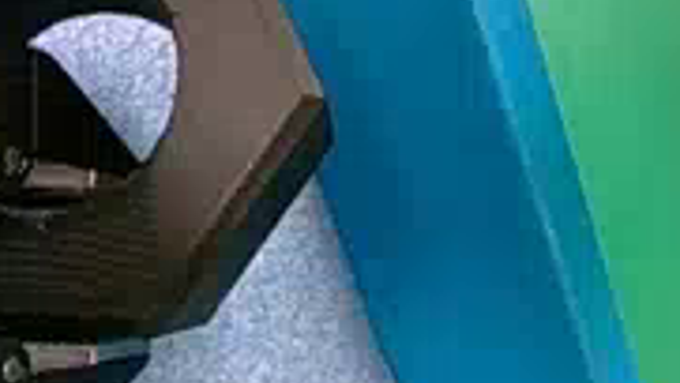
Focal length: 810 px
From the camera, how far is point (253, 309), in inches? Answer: Around 10.3 inches.
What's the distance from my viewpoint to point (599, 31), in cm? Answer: The depth is 36.7 centimetres.
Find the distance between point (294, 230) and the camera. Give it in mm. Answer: 272 millimetres.
